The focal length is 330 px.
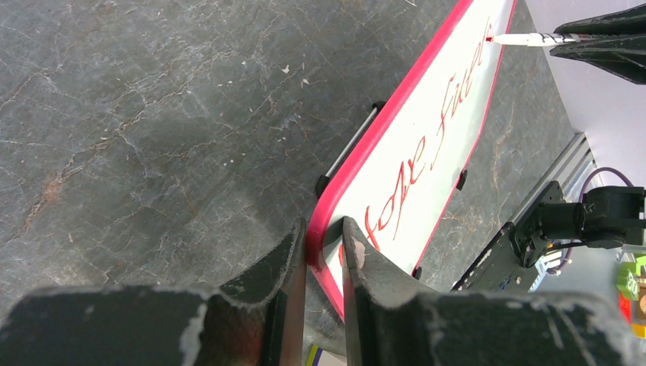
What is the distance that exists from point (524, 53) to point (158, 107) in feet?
2.20

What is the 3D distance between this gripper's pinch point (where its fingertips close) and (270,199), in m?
0.19

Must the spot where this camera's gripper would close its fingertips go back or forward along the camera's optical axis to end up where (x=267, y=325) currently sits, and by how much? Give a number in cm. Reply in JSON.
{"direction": "back", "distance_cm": 11.2}

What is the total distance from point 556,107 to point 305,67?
604 mm

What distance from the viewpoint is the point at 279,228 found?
329 millimetres

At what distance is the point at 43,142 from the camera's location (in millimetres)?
239

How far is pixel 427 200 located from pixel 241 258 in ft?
0.58

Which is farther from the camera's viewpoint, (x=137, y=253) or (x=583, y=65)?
(x=583, y=65)

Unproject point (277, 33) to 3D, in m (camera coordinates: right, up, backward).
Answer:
(-0.054, 0.161, -0.351)

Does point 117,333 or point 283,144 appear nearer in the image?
point 117,333

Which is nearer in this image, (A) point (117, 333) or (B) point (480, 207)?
(A) point (117, 333)

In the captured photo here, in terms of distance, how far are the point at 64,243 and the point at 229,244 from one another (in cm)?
12.1

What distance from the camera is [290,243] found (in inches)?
4.21

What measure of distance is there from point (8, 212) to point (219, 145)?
155 mm

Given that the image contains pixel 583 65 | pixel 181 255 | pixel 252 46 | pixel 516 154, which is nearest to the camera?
pixel 181 255

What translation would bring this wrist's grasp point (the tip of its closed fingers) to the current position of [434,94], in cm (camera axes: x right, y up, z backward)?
(6.5, 7.2, -4.6)

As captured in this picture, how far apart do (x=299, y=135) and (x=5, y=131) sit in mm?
232

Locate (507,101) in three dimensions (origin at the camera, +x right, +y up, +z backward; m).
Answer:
(0.322, 0.149, -0.586)

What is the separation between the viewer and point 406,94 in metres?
0.16

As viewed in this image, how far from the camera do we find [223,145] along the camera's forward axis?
0.31m

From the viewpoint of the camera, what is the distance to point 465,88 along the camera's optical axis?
26.4 centimetres

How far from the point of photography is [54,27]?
250 millimetres

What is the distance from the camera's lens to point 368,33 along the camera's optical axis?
42.2 cm

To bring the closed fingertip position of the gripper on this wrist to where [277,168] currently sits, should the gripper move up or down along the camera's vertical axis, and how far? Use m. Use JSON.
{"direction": "up", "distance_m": 0.034}

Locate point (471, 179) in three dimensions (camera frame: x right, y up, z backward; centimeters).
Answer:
(21.9, 0.7, -50.3)

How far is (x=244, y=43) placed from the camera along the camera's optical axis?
330 mm

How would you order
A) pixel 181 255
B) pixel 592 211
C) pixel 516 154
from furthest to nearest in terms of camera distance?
pixel 516 154
pixel 592 211
pixel 181 255
